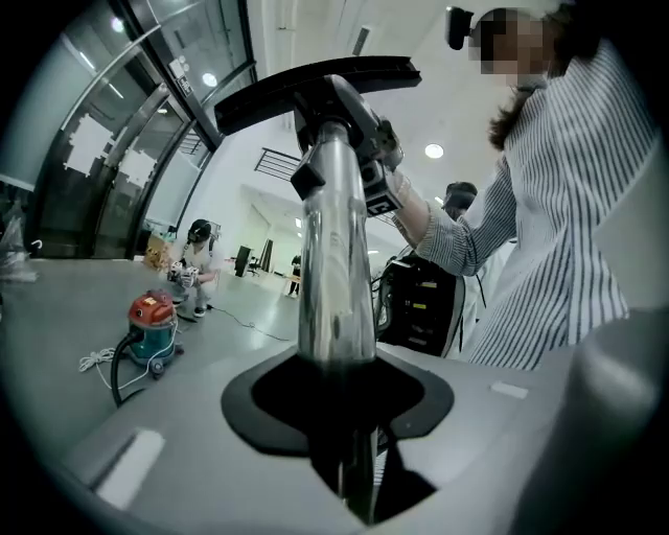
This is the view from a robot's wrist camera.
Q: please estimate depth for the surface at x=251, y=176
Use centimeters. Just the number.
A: 370.6
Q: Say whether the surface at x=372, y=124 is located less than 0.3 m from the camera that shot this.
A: yes
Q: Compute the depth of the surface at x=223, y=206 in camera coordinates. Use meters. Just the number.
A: 3.329
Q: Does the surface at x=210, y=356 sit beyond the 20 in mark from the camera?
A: yes
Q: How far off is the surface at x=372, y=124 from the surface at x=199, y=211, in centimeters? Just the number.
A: 381.3
